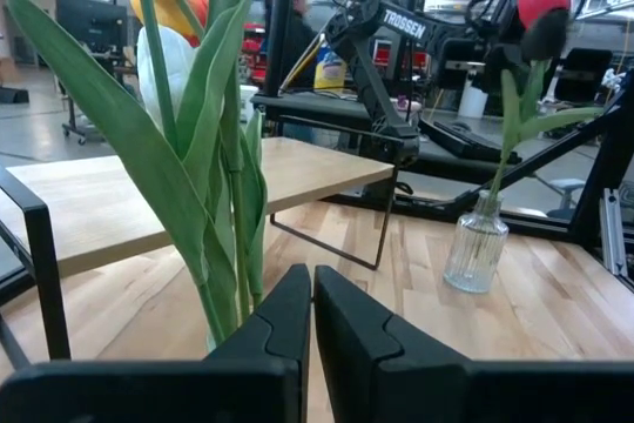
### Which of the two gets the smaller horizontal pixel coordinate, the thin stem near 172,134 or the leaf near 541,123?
the thin stem

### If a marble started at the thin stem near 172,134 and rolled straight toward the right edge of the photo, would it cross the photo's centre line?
yes

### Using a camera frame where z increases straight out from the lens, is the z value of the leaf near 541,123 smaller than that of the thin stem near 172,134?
no

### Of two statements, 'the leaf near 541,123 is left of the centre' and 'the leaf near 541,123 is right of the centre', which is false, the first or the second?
the first

